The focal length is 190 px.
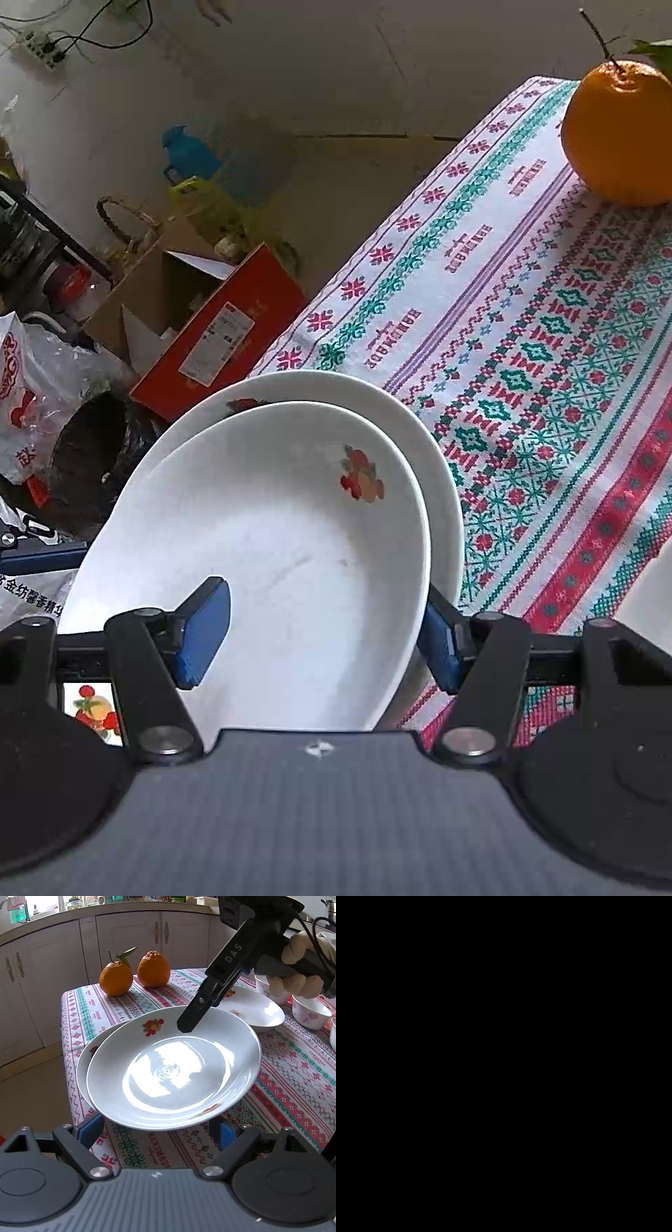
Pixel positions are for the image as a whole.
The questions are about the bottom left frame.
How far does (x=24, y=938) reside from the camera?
57.3 centimetres

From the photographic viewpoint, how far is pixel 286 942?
6.13 inches

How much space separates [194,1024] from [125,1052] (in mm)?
82

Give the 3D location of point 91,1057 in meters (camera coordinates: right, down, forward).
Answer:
(-0.089, -0.008, 0.211)

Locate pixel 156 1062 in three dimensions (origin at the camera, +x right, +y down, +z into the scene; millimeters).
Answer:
(-12, -2, 204)

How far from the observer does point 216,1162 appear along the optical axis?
0.213 ft

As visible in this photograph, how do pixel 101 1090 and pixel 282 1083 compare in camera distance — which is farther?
pixel 282 1083

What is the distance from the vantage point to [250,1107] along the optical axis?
0.200 meters

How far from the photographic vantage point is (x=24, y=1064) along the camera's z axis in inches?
37.80

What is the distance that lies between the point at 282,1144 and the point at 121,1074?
161mm

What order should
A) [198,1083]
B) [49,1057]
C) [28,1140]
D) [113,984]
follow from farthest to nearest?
1. [49,1057]
2. [113,984]
3. [198,1083]
4. [28,1140]

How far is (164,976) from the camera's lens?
0.426 metres

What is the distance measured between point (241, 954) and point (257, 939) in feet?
0.116

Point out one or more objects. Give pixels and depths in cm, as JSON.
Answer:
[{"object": "white floral plate", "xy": [173, 1072], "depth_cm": 19.4}]

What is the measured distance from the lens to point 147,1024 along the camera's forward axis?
226 mm

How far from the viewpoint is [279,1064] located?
0.841 feet

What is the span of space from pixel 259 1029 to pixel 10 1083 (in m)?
1.308

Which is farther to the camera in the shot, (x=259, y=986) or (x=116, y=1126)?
(x=259, y=986)
